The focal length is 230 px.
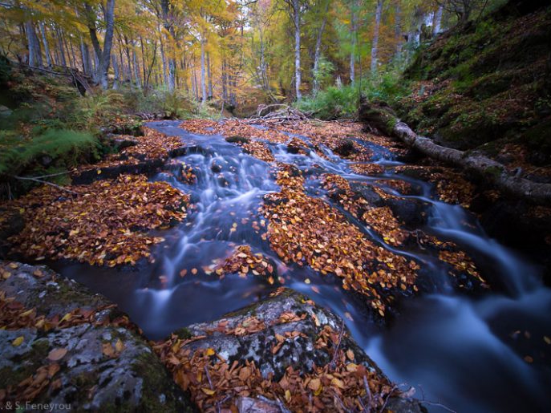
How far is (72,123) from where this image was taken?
5.78 m

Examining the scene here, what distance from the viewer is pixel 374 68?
52.6ft

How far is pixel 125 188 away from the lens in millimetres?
5153

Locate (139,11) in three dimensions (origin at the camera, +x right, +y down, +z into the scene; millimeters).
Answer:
(-10352, -14730, 17094)

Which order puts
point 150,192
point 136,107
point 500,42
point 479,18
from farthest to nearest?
1. point 136,107
2. point 479,18
3. point 500,42
4. point 150,192

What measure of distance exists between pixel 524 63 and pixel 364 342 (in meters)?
9.37

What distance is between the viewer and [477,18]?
1050 centimetres

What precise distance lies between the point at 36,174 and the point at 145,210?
2611 millimetres

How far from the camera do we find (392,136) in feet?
33.9

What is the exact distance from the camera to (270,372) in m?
1.97

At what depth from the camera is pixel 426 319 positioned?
139 inches

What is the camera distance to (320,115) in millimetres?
15119

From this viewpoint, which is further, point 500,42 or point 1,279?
point 500,42

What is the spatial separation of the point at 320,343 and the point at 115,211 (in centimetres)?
431

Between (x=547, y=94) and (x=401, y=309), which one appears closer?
(x=401, y=309)

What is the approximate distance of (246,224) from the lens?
4.65 meters

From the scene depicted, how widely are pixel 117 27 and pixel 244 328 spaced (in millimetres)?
16571

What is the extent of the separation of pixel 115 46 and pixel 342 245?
34.5 metres

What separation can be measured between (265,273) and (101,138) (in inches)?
243

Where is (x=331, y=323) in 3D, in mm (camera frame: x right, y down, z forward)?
(609, 1290, 2588)

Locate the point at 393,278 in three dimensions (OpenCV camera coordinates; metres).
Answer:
(1.91, 1.18, 3.87)

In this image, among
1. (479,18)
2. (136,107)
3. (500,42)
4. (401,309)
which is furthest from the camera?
(136,107)

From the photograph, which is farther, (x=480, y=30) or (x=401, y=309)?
(x=480, y=30)
